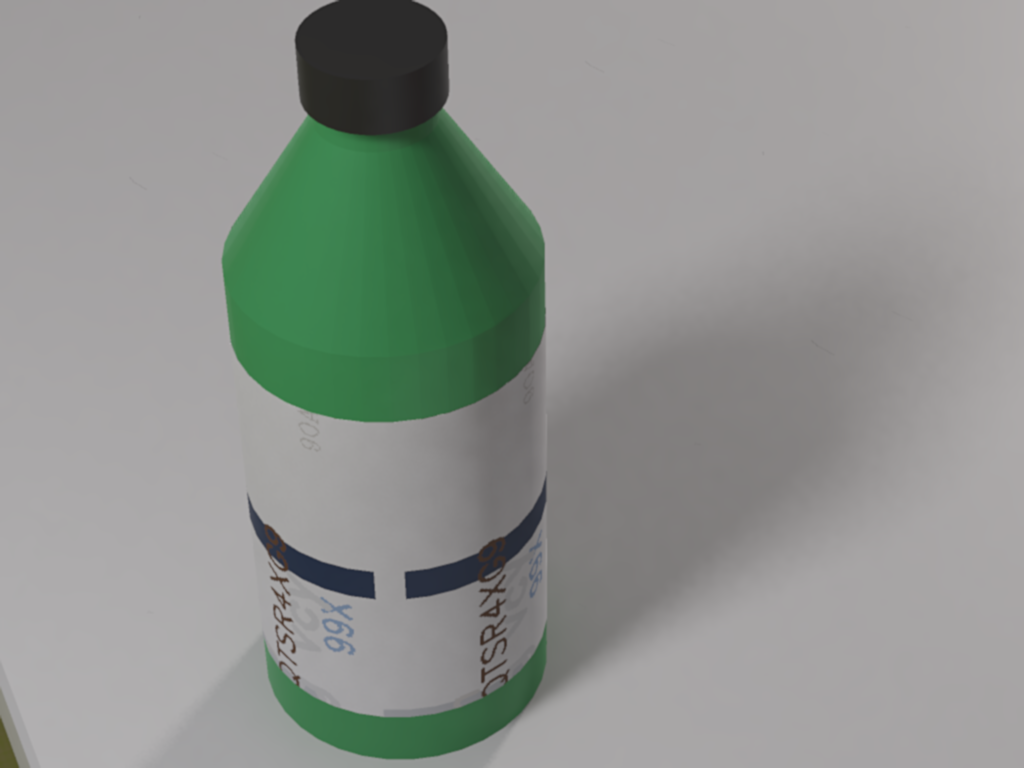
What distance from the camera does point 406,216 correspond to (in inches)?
19.67

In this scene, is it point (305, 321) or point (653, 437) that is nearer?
point (305, 321)

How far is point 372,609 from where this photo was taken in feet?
1.811

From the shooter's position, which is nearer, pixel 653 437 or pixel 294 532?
pixel 294 532

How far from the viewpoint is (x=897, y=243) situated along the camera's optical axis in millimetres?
728

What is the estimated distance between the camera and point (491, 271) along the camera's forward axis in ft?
1.674

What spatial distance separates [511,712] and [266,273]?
0.451ft

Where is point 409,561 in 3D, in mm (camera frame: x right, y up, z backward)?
(-22, -38, -542)

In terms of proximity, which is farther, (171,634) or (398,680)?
(171,634)

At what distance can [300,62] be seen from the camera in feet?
1.609

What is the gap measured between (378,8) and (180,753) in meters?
0.189

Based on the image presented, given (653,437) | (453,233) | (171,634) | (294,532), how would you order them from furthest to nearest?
(653,437) > (171,634) > (294,532) > (453,233)

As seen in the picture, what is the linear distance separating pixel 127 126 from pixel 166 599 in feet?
0.671

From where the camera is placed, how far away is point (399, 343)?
0.504 m

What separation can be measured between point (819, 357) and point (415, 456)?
0.653ft

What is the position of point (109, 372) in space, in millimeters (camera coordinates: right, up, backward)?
(-110, 3, -690)

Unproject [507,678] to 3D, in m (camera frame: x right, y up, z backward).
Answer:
(-0.001, -0.068, -0.582)

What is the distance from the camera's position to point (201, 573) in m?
0.631

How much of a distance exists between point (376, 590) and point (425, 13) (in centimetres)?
12.8

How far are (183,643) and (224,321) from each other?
0.401 feet

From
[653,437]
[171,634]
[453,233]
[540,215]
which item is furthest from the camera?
[540,215]

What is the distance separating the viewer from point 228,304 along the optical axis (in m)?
0.525

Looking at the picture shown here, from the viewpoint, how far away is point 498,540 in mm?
551
